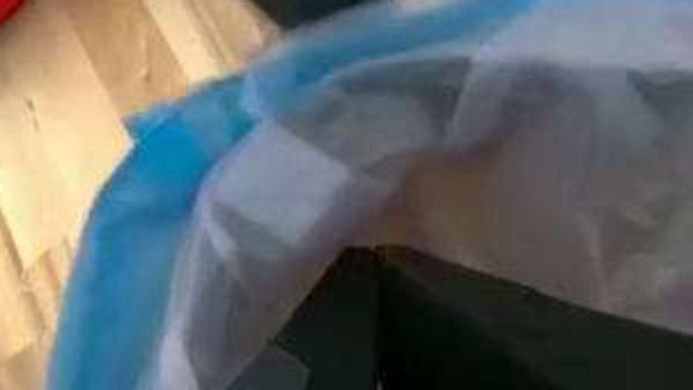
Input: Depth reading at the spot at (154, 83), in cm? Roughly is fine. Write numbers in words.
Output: Thirty-eight centimetres
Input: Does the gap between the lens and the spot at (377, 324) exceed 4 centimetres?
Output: Yes
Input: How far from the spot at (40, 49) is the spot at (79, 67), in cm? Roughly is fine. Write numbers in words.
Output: Three centimetres
